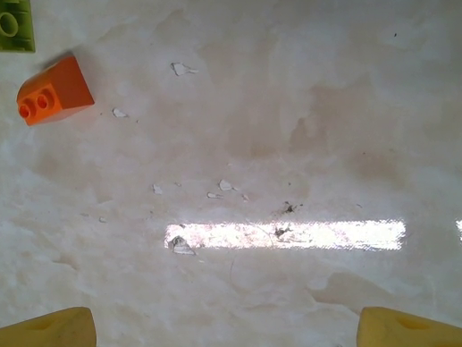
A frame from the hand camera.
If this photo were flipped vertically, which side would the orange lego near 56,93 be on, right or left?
left
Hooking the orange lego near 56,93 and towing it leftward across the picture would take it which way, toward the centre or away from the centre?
away from the centre
